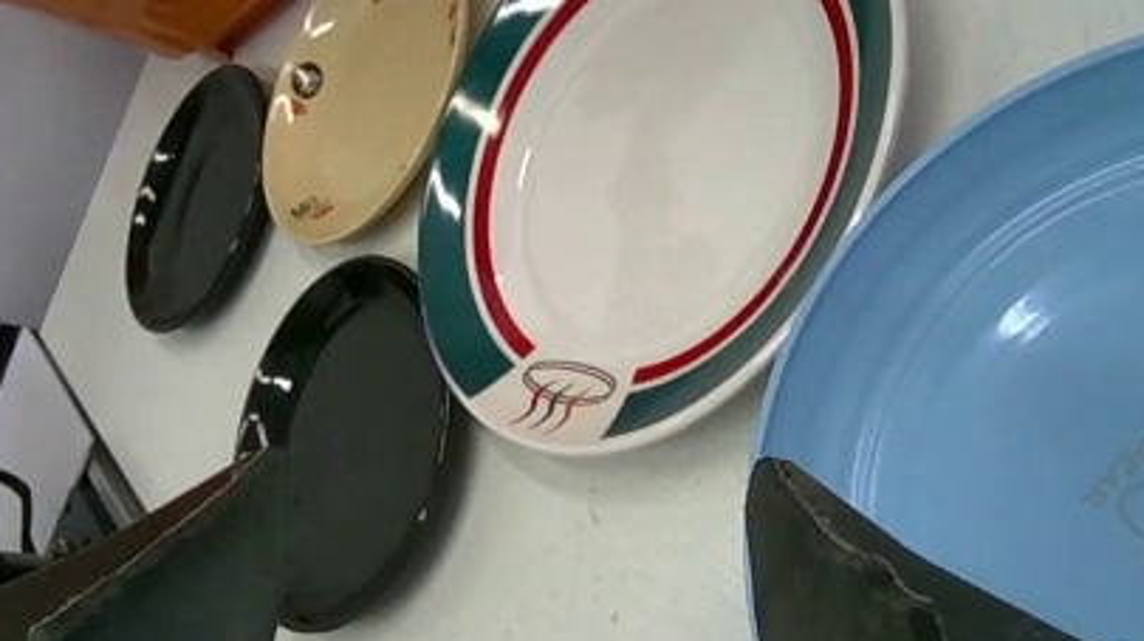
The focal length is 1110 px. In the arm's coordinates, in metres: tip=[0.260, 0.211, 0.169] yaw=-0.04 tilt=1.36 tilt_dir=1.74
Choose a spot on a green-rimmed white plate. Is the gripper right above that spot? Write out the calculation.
Green-rimmed white plate: pixel (668, 128)
Spot straight below the gripper: (1012, 612)
Gap right in the image: about -0.090 m
Gap up in the image: about 0.168 m
Image right, in the arm's axes = (cos(yaw), sin(yaw)) = (cos(-0.04), sin(-0.04)) = (0.999, -0.040)
Image up, in the arm's axes = (-sin(yaw), cos(yaw)) = (0.040, 0.999)
Move = gap right * image right + gap up * image up = -0.090 * (0.999, -0.040) + 0.168 * (0.040, 0.999) = (-0.083, 0.171) m
New position = tip + move = (0.260, 0.211) + (-0.083, 0.171) = (0.177, 0.382) m
Distance to move = sqrt((-0.083)^2 + 0.171^2) = 0.190 m
Lined up (within 0.02 m)? 0.190 >= 0.02, so no
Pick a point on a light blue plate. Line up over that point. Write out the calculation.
Light blue plate: pixel (1134, 360)
Spot straight below the gripper: (1012, 612)
Gap right in the image: about 0.037 m
Gap up in the image: about 0.050 m
Image right, in the arm's axes = (cos(yaw), sin(yaw)) = (cos(-0.04), sin(-0.04)) = (0.999, -0.040)
Image up, in the arm's axes = (-sin(yaw), cos(yaw)) = (0.040, 0.999)
Move = gap right * image right + gap up * image up = 0.037 * (0.999, -0.040) + 0.050 * (0.040, 0.999) = (0.039, 0.048) m
New position = tip + move = (0.260, 0.211) + (0.039, 0.048) = (0.299, 0.259) m
Distance to move = sqrt(0.039^2 + 0.048^2) = 0.062 m
Lined up already (within 0.02 m)? 0.062 >= 0.02, so no
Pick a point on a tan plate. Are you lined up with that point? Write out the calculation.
Tan plate: pixel (374, 63)
Spot straight below the gripper: (1012, 612)
Gap right in the image: about -0.260 m
Gap up in the image: about 0.282 m
Image right, in the arm's axes = (cos(yaw), sin(yaw)) = (cos(-0.04), sin(-0.04)) = (0.999, -0.040)
Image up, in the arm's axes = (-sin(yaw), cos(yaw)) = (0.040, 0.999)
Move = gap right * image right + gap up * image up = -0.260 * (0.999, -0.040) + 0.282 * (0.040, 0.999) = (-0.248, 0.292) m
New position = tip + move = (0.260, 0.211) + (-0.248, 0.292) = (0.012, 0.503) m
Distance to move = sqrt((-0.248)^2 + 0.292^2) = 0.383 m
Lined up (within 0.02 m)? 0.383 >= 0.02, so no
